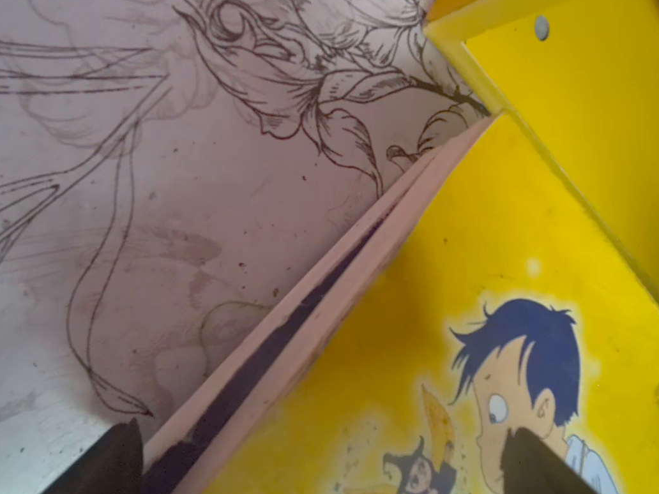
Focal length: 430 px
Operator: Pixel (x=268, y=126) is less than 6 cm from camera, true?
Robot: No.
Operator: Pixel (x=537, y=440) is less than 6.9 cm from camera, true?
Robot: No.
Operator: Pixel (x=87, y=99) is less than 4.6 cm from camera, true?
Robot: No.
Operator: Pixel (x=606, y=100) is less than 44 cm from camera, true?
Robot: Yes.
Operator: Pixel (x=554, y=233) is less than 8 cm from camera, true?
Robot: No.
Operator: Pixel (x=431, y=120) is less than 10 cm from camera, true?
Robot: No.
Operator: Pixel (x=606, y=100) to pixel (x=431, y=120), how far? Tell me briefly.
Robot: Close to 10.1 cm.
